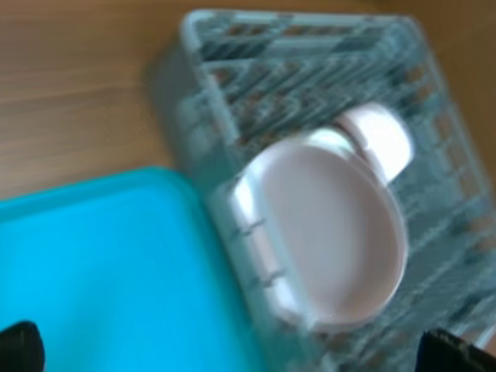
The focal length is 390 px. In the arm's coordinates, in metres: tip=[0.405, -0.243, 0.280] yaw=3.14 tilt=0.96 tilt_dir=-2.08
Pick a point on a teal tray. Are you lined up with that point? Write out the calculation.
Teal tray: pixel (89, 257)
Going straight down, the gripper lands at: (29, 339)
Offset right in the picture ≈ 0.040 m
Offset up in the picture ≈ 0.073 m
Picture right, in the arm's axes = (cos(yaw), sin(yaw)) = (cos(3.14), sin(3.14)) = (-1.000, 0.002)
Picture up, in the arm's axes = (-sin(yaw), cos(yaw)) = (-0.002, -1.000)
Move = offset right * picture right + offset up * picture up = 0.040 * (-1.000, 0.002) + 0.073 * (-0.002, -1.000) = (-0.040, -0.073) m
Target = tip + move = (0.405, -0.243) + (-0.040, -0.073) = (0.365, -0.316) m
Distance to move = sqrt((-0.040)^2 + (-0.073)^2) = 0.083 m
Lined up (within 0.02 m)? 0.083 >= 0.02, so no
